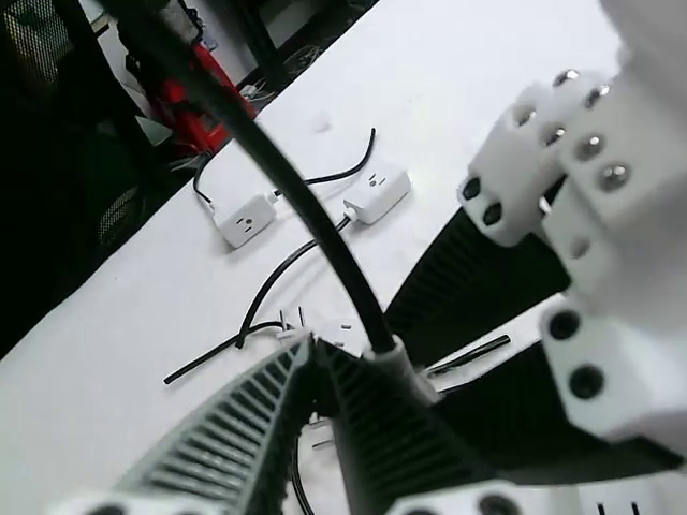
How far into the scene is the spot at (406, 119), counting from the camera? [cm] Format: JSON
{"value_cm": 38.5}

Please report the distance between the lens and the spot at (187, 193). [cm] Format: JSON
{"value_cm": 42.4}

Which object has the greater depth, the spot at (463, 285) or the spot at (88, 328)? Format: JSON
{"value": "spot at (88, 328)"}

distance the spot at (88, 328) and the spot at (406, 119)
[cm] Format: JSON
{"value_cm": 29.0}

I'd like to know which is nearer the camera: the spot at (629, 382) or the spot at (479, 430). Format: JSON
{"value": "spot at (629, 382)"}

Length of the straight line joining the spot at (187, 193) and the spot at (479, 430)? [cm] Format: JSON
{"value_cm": 37.1}

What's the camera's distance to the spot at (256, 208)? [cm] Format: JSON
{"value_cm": 36.9}

